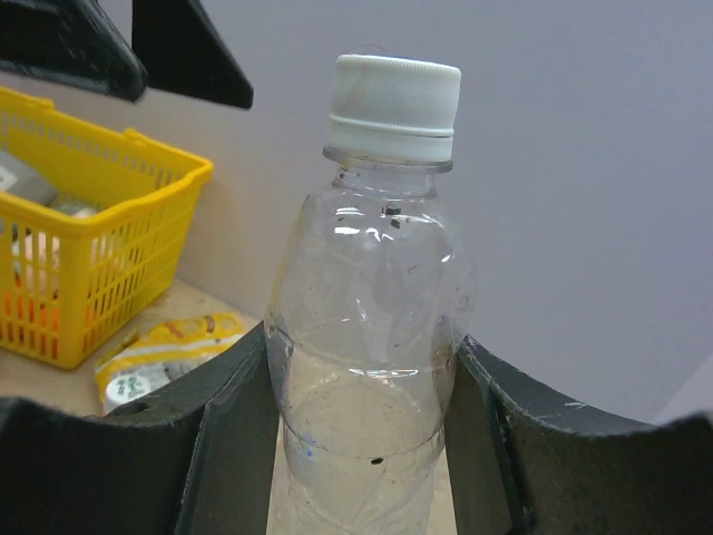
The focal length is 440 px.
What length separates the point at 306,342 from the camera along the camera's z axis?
0.350 ft

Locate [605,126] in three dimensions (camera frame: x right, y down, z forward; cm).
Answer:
(29.0, -17.8, 52.4)

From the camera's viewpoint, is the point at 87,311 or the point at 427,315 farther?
the point at 87,311

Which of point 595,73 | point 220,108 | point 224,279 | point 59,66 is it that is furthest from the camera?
point 224,279

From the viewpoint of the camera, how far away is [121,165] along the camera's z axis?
0.715 m

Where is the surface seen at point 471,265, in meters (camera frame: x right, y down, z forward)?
(0.154, -0.012, 0.635)

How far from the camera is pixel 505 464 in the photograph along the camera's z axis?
0.245 ft

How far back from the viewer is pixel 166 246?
68.4 centimetres

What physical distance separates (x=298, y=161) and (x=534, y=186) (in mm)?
345

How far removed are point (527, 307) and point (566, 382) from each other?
132mm

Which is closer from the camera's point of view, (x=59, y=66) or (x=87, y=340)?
(x=59, y=66)

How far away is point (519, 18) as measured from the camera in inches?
20.39

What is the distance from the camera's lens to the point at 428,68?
0.095 meters

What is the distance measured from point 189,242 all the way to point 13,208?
363 millimetres

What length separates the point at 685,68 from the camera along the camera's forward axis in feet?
1.574

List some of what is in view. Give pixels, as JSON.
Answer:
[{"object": "clear bottle", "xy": [367, 291]}]

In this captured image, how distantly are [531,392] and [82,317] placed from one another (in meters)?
0.581

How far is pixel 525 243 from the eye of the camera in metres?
0.601
